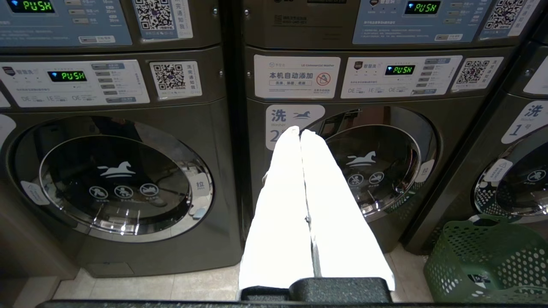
**Question:** hey which is further back, the laundry basket at pixel 488,261 or point 370,105
**Answer:** The laundry basket at pixel 488,261

**Question:** Distance of point 22,168 from the lens?
**Answer:** 78.1 cm

**Question:** Between point 370,105 and the laundry basket at pixel 488,261, what's the distance?
**Answer:** 113.5 cm

**Question:** how about point 97,163, is it farther than 100 cm from the camera
(Y/N)
**Answer:** N

**Question:** What is the depth value of point 17,273?
**Answer:** 119.2 cm

